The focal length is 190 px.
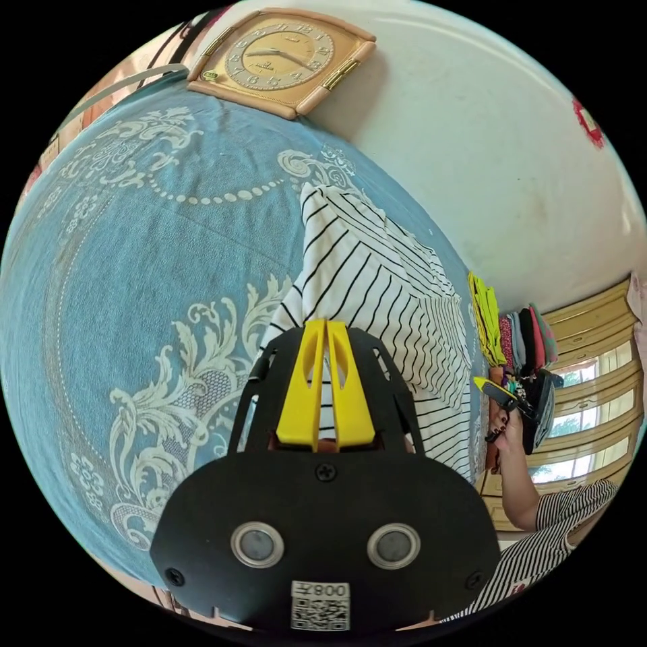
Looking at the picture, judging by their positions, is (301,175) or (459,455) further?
(459,455)

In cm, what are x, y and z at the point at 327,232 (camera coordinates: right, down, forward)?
(0.7, -20.5, 37.6)

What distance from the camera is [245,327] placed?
26.4 cm

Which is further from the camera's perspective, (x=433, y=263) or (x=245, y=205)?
(x=433, y=263)

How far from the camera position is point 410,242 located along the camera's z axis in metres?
0.632

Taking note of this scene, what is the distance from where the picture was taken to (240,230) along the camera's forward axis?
0.289m

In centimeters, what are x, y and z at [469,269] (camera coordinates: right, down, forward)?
(123.8, -50.2, 129.1)

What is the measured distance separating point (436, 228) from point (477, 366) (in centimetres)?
85.4

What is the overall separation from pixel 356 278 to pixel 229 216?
0.927 ft

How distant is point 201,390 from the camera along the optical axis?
8.20 inches

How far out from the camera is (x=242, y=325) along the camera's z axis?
0.858 ft

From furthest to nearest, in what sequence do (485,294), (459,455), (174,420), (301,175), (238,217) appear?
(485,294)
(459,455)
(301,175)
(238,217)
(174,420)

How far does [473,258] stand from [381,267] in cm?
134.6

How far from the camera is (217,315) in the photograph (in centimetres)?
24.4

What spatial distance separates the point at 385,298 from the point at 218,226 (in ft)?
1.248

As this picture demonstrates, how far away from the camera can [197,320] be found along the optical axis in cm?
22.6

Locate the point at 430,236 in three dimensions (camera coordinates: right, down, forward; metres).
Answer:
(0.550, -0.477, 0.827)

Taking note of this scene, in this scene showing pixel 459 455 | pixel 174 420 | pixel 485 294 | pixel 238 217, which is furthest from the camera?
pixel 485 294

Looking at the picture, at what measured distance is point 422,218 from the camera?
0.843 metres

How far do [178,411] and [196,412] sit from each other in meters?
0.025

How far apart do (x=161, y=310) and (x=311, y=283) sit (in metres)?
0.235

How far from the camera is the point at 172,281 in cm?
21.3
